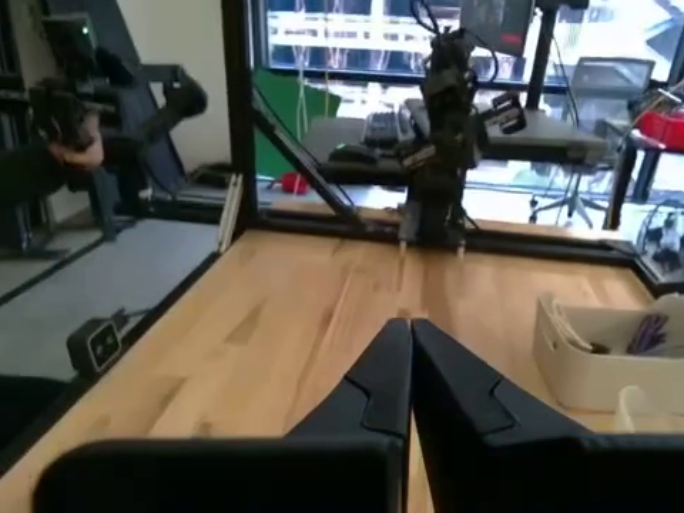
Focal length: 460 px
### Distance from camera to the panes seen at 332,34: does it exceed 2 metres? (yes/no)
yes

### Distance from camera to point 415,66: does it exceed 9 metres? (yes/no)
no

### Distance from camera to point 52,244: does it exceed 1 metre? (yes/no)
yes

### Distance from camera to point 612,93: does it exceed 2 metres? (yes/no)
yes

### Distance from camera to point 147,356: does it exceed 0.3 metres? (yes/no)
yes

